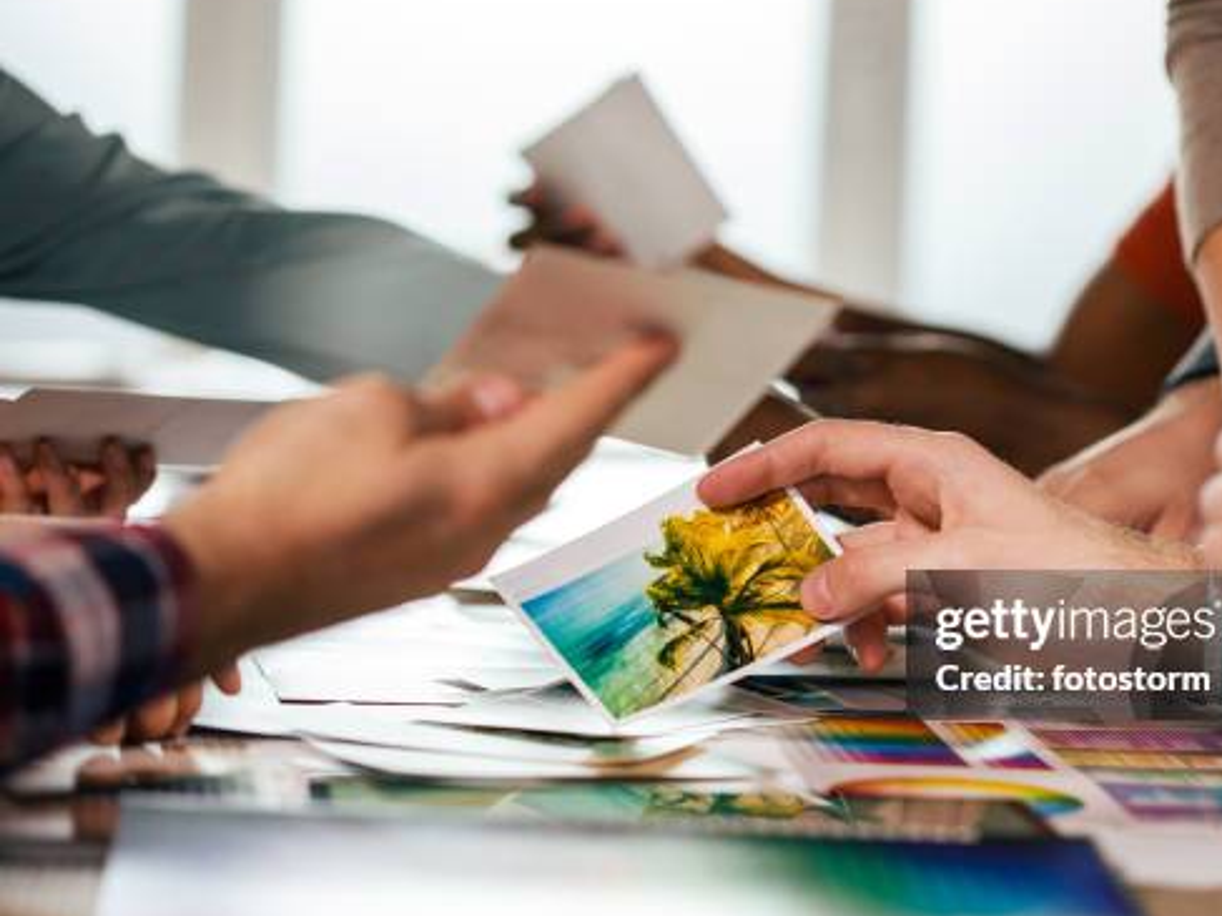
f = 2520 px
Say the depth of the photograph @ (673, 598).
Looking through the camera, the photograph @ (673, 598) is about 38.0 inches away.
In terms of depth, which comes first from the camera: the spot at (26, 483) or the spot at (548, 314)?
Checking the spot at (26, 483) against the spot at (548, 314), the one with less depth is the spot at (548, 314).
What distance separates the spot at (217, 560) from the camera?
The distance between the camera and the spot at (217, 560) comes out to 26.7 inches.
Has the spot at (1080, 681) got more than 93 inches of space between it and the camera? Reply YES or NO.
NO
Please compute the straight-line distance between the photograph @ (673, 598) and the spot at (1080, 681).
The distance of the photograph @ (673, 598) from the spot at (1080, 681) is about 6.4 inches.
